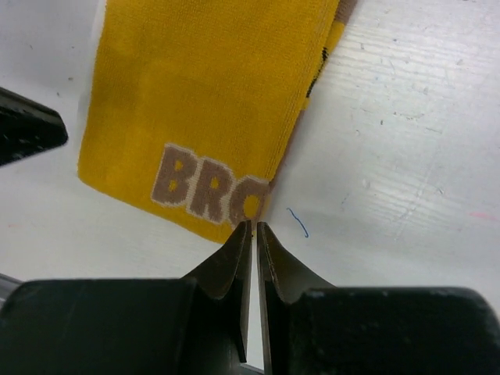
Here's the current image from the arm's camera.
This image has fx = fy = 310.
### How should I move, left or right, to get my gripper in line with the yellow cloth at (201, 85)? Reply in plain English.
For alignment with the yellow cloth at (201, 85), the direction of travel is left.

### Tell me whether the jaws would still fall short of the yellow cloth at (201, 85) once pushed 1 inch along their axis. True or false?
True.

